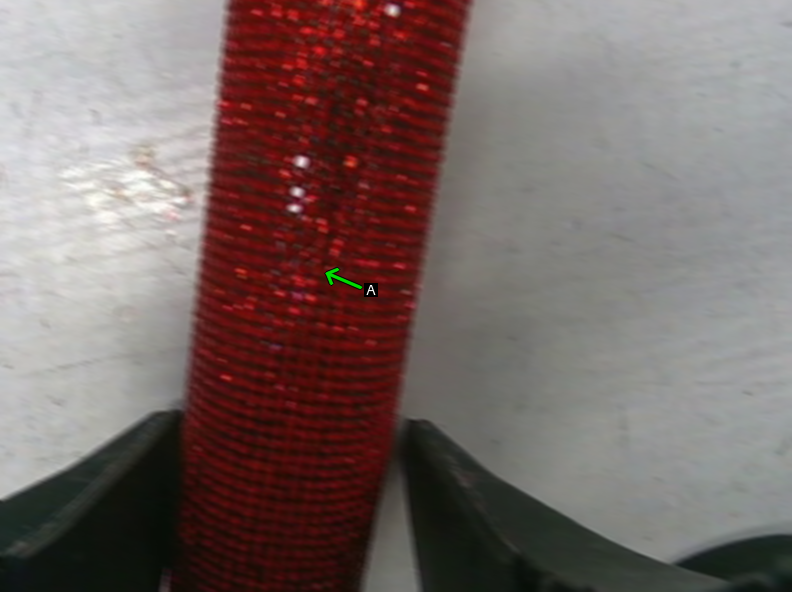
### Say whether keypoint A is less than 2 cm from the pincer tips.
no

